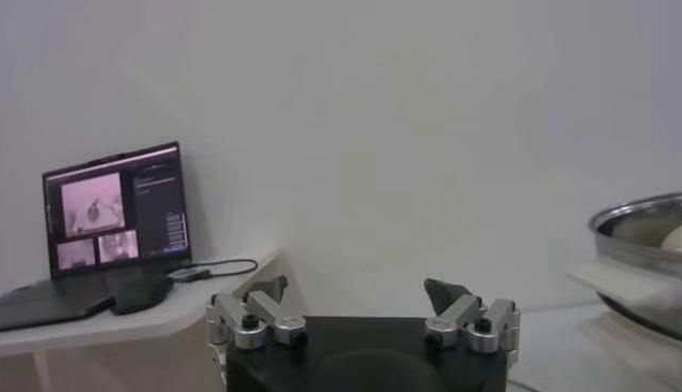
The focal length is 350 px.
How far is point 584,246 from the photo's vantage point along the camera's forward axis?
0.640 meters

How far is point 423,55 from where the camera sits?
669 millimetres

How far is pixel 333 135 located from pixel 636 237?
1.653 feet

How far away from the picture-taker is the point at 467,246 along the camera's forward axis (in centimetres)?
67.8

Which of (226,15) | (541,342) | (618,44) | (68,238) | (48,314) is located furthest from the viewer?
(68,238)

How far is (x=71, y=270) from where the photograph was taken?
2.638 ft

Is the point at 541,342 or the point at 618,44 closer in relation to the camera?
the point at 541,342

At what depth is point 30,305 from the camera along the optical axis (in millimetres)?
589

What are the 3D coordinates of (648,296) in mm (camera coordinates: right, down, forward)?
(241, 79, 272)

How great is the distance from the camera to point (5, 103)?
2.828ft

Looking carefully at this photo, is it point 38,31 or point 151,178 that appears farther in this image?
point 38,31

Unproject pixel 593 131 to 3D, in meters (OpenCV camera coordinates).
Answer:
(0.452, -0.115, 0.624)

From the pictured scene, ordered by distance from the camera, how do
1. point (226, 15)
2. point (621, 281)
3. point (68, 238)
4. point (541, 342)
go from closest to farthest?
point (621, 281)
point (541, 342)
point (226, 15)
point (68, 238)

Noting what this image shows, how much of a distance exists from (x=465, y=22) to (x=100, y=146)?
83.7cm

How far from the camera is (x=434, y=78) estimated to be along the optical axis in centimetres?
66.9

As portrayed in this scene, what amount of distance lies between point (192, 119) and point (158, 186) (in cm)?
16.2

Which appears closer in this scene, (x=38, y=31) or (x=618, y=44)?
(x=618, y=44)

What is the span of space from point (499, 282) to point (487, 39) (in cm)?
45.7

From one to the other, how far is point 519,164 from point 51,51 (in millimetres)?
1066

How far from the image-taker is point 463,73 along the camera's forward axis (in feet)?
2.159

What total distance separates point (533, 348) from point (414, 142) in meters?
0.404

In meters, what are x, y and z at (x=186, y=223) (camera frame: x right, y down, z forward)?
(-0.327, 0.059, 0.748)

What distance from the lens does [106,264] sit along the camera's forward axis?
782mm
